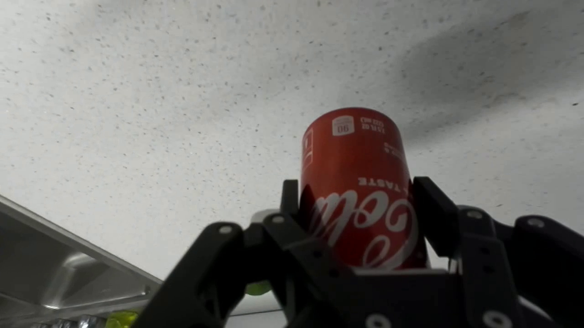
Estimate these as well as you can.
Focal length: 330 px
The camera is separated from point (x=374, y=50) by 22.4 centimeters.
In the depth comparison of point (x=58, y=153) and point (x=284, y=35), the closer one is point (x=284, y=35).
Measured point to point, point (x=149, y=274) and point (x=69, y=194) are 22.0 centimeters apart.
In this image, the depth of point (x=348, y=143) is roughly 15.6 centimeters.
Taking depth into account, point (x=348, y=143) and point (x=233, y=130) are 15.5 centimeters apart.
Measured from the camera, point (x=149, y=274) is 54.7 centimeters away.
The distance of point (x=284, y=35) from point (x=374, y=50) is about 6.1 centimeters.
